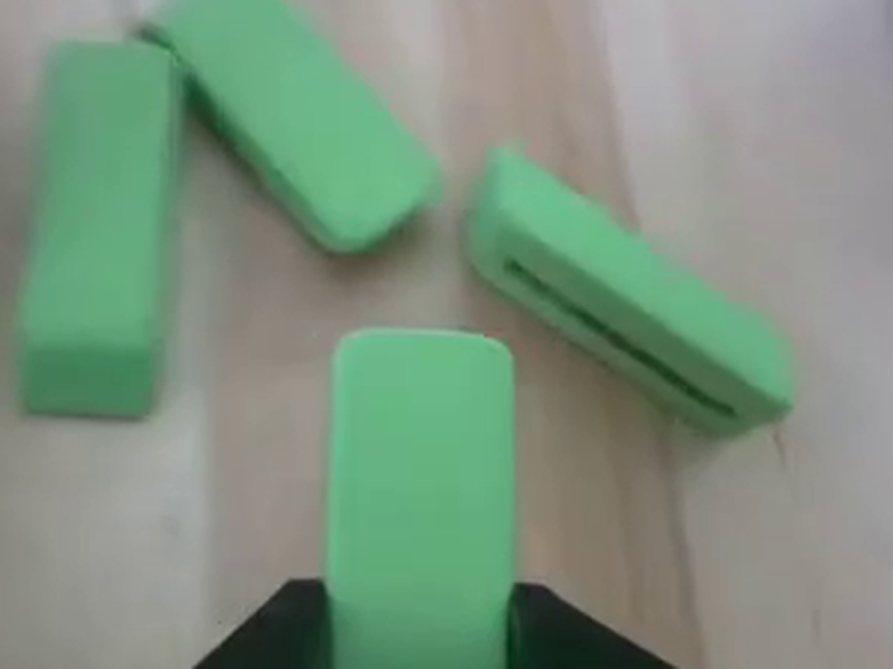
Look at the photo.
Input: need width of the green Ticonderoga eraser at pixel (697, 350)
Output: 1.9 cm
